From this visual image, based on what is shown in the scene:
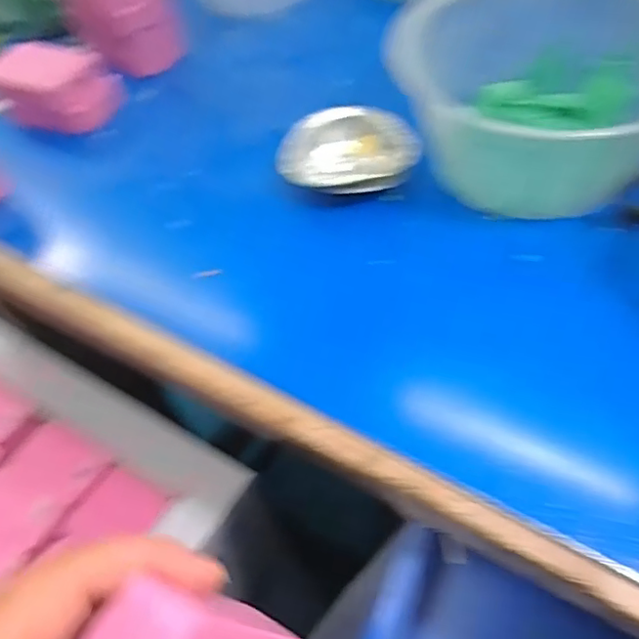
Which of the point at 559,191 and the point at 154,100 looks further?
the point at 154,100

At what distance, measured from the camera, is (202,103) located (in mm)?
447

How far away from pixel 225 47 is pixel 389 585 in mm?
418

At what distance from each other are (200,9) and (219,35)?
3.5 cm

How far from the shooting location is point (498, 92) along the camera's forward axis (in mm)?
374

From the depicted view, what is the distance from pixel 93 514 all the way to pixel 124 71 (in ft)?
1.099

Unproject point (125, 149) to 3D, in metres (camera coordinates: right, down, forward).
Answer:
(-0.135, -0.119, 0.425)

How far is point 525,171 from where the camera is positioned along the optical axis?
33.6 centimetres

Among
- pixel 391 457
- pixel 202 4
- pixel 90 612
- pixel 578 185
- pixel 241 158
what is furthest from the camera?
pixel 202 4

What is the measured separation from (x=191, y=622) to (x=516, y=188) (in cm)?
28.8

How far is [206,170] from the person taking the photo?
406 mm

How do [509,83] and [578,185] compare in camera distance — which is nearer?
[578,185]

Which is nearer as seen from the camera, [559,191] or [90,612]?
[90,612]

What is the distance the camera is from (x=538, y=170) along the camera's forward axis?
33.2 centimetres

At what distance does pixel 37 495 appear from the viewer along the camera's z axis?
1.506 feet

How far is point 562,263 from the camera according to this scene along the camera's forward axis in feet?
1.090

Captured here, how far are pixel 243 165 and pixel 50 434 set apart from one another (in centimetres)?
27.9

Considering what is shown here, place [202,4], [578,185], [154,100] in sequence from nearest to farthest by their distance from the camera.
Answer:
1. [578,185]
2. [154,100]
3. [202,4]

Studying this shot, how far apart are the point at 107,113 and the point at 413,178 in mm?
233

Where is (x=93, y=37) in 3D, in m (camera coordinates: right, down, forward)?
(-0.167, -0.209, 0.456)

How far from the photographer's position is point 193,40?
488 millimetres

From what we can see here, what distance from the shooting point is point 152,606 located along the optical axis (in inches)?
6.07

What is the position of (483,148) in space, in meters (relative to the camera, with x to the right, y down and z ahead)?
(0.097, -0.101, 0.342)
